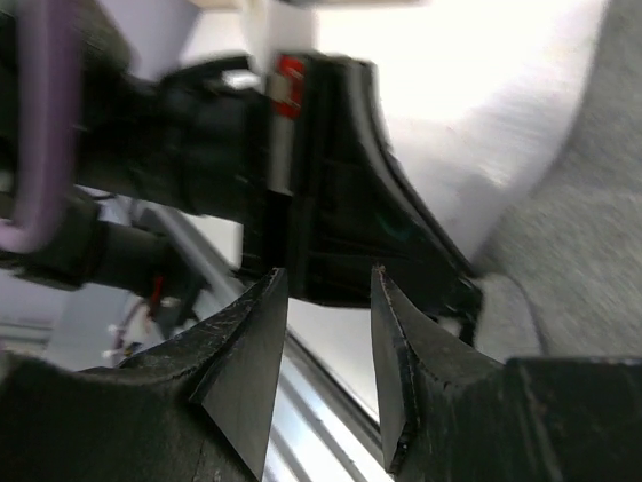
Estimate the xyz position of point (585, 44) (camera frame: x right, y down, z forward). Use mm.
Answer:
(129, -96, 208)

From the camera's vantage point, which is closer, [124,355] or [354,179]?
[354,179]

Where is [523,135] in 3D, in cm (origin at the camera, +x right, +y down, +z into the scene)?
(10.2, -5.3, 22.0)

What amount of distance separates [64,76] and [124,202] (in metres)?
0.506

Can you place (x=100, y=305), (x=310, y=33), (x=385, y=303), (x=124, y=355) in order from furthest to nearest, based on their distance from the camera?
(x=100, y=305) → (x=124, y=355) → (x=310, y=33) → (x=385, y=303)

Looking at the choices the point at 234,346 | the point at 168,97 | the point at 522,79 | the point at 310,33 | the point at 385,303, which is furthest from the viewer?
the point at 522,79

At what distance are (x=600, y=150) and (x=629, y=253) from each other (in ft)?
0.159

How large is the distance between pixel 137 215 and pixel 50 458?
566 mm

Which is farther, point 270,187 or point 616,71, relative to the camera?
point 616,71

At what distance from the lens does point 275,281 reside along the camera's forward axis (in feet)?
0.443

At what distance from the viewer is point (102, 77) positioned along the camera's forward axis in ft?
0.538

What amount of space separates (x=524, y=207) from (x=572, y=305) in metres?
0.051

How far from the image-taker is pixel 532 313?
0.630 feet

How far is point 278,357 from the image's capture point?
0.136m

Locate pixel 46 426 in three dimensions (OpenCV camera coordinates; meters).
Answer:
(-0.023, 0.015, 0.039)

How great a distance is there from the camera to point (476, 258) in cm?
22.1

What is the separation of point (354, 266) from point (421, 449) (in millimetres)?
134

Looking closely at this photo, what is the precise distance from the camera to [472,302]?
0.629 feet

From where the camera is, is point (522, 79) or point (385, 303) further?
point (522, 79)

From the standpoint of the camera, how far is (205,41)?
60.7 centimetres

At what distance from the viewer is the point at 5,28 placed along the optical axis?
13.0cm

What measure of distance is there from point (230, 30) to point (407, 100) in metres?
0.350

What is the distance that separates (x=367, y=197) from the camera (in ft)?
0.593
